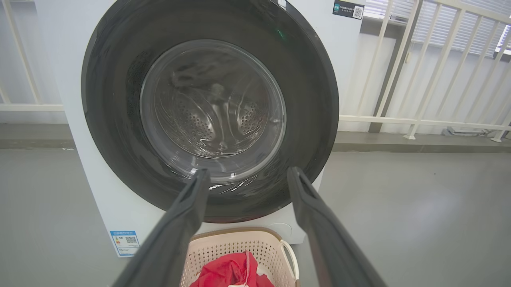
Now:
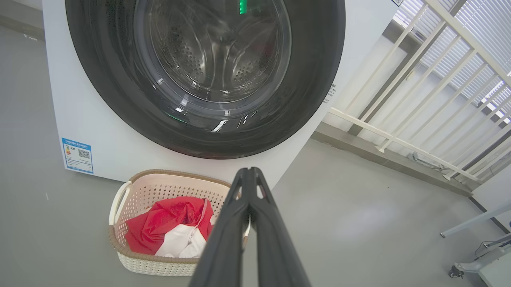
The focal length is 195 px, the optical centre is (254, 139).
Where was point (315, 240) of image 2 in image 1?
[377, 259]
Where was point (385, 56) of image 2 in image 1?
[375, 49]
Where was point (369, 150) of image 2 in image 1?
[398, 142]
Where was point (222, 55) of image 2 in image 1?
[223, 112]
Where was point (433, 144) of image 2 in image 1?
[463, 112]
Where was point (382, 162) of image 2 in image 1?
[417, 149]
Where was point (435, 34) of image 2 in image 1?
[415, 11]
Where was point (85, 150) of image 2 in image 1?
[131, 236]
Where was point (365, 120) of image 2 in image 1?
[381, 115]
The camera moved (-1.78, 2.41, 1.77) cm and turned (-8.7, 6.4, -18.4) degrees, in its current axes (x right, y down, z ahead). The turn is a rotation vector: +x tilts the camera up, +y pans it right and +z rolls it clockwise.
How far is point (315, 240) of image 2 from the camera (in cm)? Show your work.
In image 1: (377, 259)
Lens distortion: small
Without the rotation = (377, 259) rotated by (8.7, -6.4, 18.4) degrees = (307, 242)
Disparity in x = 307 − 315 = -8 px, too small to triangulate
Depth ≈ 70.4 cm
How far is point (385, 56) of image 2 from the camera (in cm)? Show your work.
In image 1: (375, 49)
Lens distortion: small
Without the rotation = (375, 49) rotated by (8.7, -6.4, 18.4) degrees = (380, 60)
Disparity in x = 380 − 385 = -5 px, too small to triangulate
Depth ≈ 136.4 cm
